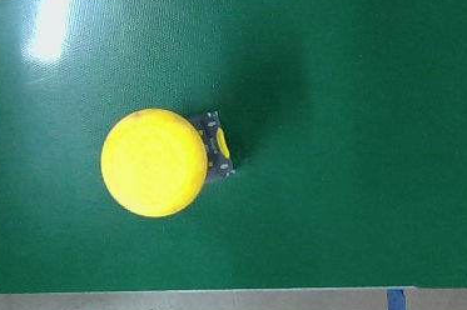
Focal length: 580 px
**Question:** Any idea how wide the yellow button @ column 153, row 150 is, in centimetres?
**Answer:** ~3.9 centimetres

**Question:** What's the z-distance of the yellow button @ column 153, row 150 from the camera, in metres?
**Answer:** ~0.212 metres

